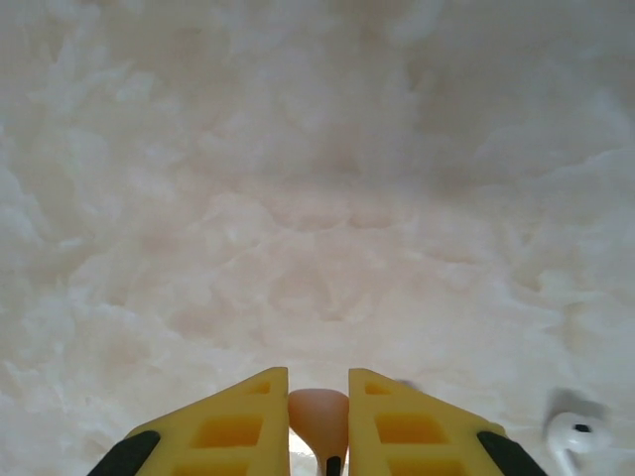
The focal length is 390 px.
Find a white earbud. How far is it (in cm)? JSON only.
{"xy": [571, 431], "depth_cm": 15.5}
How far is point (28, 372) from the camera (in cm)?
20.6
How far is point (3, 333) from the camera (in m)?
0.207
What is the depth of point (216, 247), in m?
0.187
